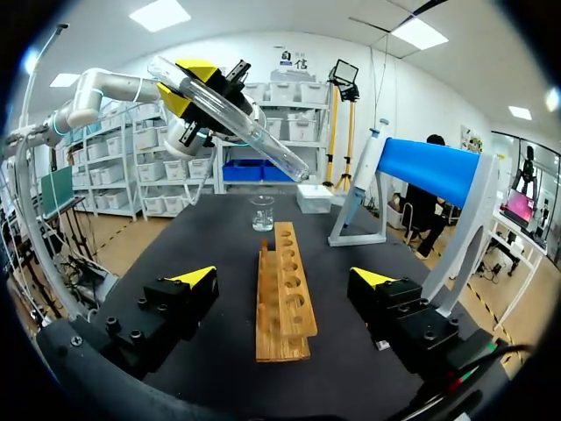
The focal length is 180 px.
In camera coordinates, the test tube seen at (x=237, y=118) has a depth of 6 in.
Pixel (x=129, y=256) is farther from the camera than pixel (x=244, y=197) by 22 in.
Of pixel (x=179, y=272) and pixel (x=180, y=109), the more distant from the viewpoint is pixel (x=179, y=272).
